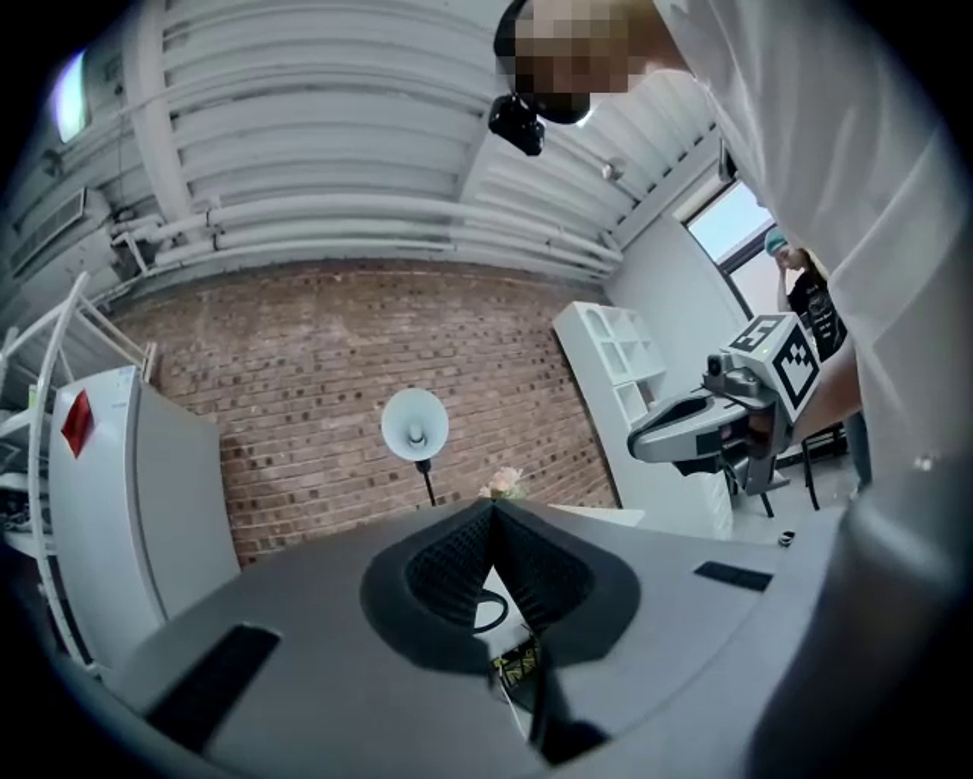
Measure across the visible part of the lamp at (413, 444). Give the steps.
True size ≈ 12.7 cm
Edge pixels: (383, 439), (440, 450)
Apparent size = √((440 - 383)² + (450 - 439)²) = 58 px
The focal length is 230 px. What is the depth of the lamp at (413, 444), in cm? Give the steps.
Depth = focal length · true size / apparent size = 230 · 12.7 / 58 = 50.4 cm
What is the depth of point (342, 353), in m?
1.06
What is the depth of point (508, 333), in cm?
159.7
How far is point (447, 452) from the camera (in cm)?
111.9
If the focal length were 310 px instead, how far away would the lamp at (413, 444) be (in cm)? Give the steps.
Depth = focal length · true size / apparent size = 310 · 12.7 / 58 = 67.9 cm
